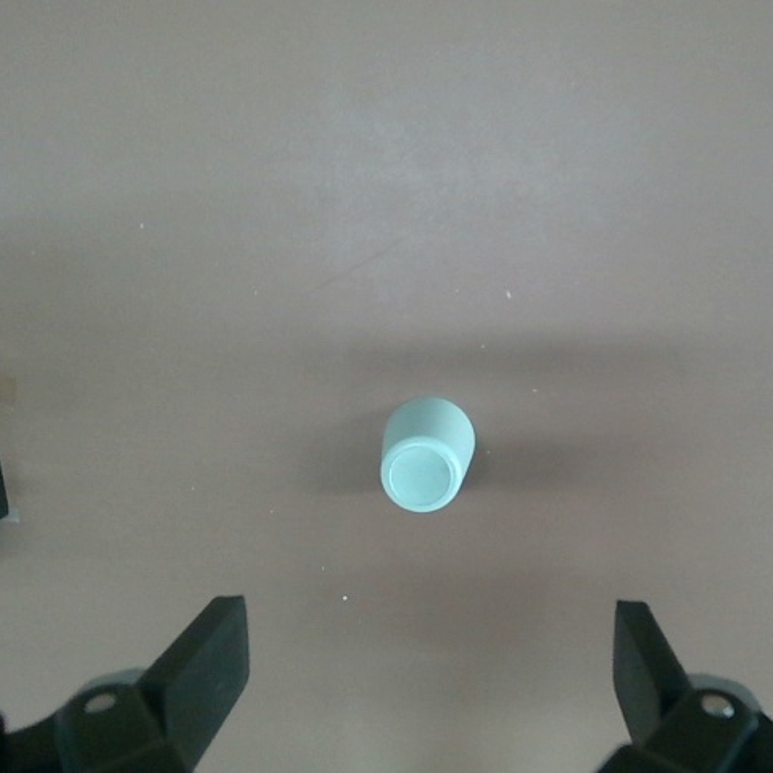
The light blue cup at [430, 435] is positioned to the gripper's left.
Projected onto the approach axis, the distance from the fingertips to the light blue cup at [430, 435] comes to 27.6 cm.
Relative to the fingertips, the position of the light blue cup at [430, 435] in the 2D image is higher.
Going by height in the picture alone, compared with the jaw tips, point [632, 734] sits lower.
